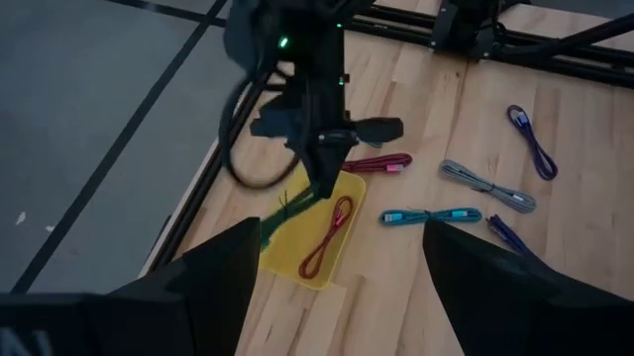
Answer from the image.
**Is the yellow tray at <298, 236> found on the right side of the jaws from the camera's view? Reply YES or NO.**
NO

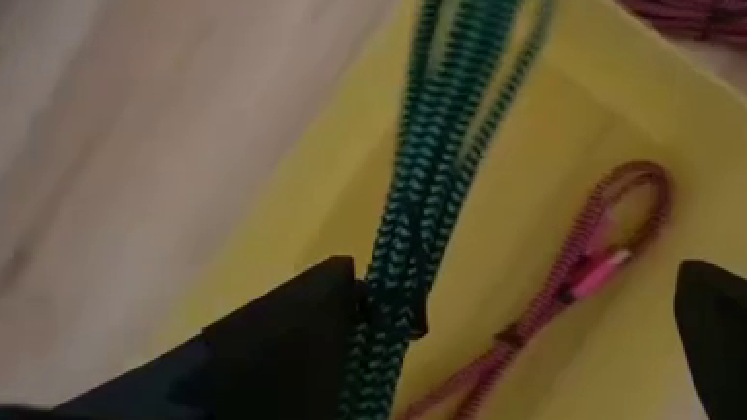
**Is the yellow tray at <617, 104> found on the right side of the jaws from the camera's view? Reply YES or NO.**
YES

